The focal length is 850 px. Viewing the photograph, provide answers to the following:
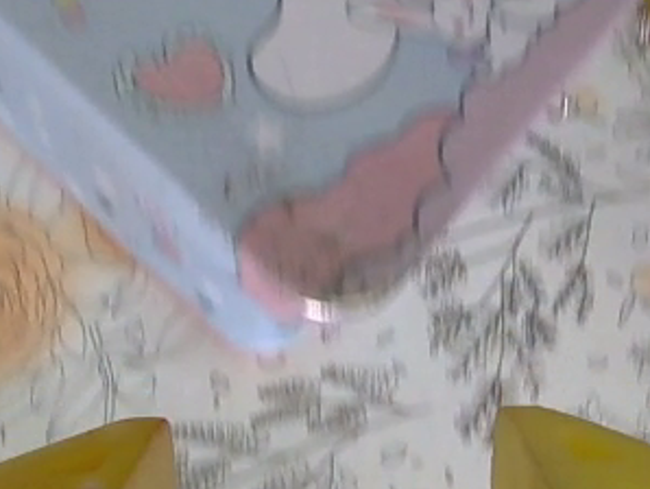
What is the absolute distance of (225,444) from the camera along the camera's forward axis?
7.87 inches

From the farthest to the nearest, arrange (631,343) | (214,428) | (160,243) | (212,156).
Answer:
(631,343)
(214,428)
(160,243)
(212,156)

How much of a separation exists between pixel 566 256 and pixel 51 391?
0.14m

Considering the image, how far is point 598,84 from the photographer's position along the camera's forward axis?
0.25 m

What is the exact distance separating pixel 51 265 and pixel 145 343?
0.094 ft

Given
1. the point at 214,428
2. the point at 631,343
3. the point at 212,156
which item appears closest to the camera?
the point at 212,156

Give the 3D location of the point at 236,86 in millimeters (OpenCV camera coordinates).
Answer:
(-15, -27, 142)

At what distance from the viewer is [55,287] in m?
0.20

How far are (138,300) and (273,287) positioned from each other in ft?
0.25

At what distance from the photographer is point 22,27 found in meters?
0.14

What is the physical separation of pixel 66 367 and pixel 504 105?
11.3 cm

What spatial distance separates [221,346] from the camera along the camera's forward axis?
0.20 metres

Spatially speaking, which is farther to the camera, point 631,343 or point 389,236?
point 631,343

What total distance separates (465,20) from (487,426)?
0.347ft

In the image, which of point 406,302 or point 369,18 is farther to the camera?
point 406,302

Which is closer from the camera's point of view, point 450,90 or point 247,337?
point 450,90

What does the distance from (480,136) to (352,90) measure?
0.081ft

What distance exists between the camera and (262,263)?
0.445ft

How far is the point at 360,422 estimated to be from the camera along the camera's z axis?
0.21 metres

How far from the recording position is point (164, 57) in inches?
5.51

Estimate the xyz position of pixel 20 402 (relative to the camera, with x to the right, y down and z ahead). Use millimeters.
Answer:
(-67, 34, 191)

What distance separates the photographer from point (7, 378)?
19.2 cm

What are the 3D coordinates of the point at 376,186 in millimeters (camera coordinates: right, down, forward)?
(9, -10, 144)
